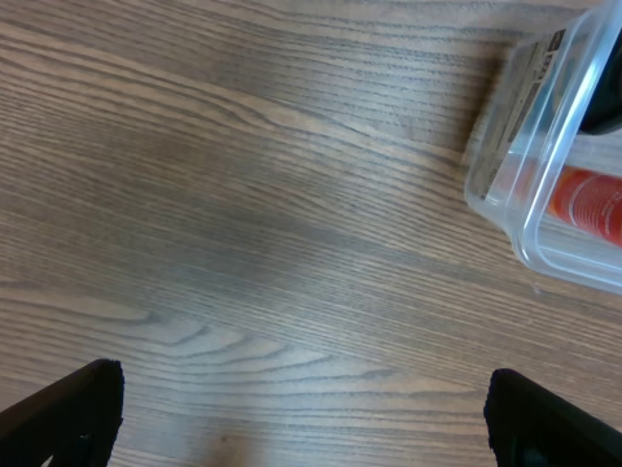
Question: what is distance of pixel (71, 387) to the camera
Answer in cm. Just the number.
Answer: 7.7

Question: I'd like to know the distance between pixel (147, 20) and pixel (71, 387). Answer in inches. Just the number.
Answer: 9.3

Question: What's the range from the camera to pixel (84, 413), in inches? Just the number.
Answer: 3.1

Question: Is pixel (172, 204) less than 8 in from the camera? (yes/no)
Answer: no

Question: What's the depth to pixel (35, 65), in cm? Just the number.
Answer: 24.9

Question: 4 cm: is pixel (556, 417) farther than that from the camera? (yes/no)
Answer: yes

